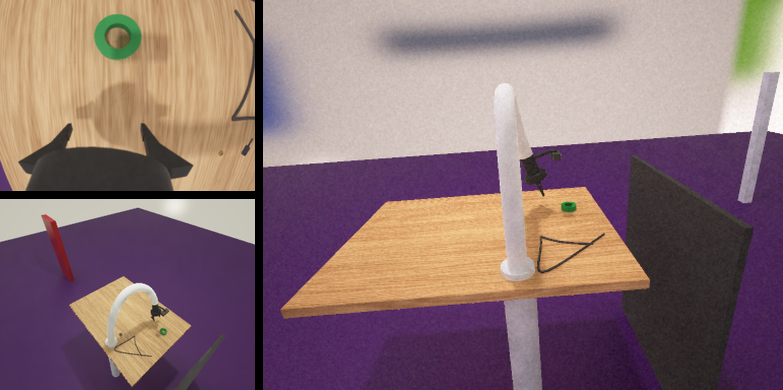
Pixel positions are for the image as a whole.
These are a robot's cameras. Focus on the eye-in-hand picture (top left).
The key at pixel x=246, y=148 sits 24 cm from the camera.
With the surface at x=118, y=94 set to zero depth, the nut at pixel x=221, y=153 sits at 4 cm.
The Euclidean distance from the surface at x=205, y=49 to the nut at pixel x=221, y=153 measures 19 cm.
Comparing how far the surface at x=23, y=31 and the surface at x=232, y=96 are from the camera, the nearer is the surface at x=23, y=31.
